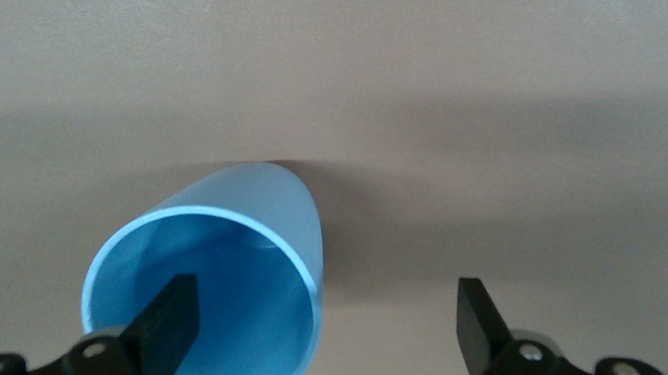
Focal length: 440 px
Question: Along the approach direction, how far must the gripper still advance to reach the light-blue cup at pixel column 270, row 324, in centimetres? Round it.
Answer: 3

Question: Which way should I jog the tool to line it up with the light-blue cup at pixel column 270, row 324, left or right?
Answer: left

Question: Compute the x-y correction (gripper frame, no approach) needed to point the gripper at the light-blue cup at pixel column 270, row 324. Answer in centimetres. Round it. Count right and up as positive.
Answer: [-3, -3]

